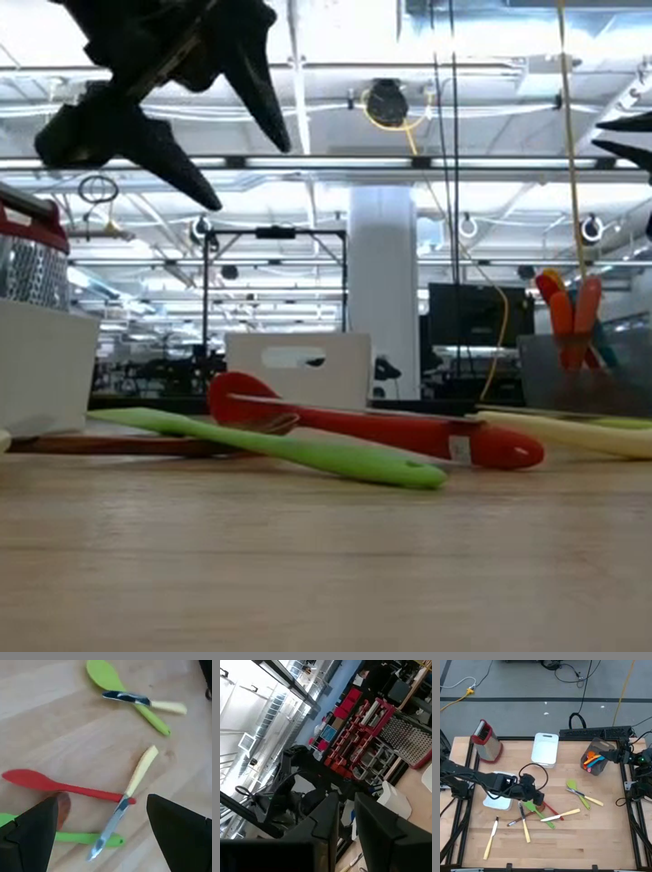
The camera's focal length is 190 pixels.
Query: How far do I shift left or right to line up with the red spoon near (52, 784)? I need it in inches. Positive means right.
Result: -1.9
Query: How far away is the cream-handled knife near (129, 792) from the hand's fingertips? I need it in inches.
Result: 7.4
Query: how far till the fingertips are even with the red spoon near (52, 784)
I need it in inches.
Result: 4.8
